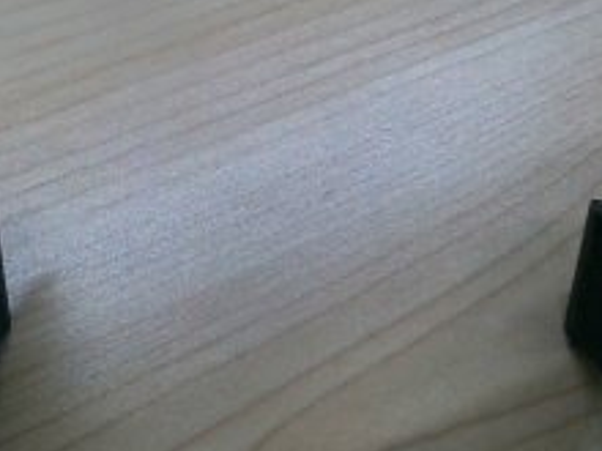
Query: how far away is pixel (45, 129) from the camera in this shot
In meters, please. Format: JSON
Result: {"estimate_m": 0.109}
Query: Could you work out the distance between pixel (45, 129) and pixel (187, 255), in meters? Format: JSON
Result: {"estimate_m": 0.038}
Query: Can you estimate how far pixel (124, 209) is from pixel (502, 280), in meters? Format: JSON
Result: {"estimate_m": 0.067}
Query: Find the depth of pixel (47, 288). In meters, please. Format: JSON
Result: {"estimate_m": 0.098}
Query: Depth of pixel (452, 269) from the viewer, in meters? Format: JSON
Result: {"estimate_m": 0.107}
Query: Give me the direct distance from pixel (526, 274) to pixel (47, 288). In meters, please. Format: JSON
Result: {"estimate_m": 0.082}
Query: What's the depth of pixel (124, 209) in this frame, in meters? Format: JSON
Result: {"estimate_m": 0.105}
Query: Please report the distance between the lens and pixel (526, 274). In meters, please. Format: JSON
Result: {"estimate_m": 0.109}
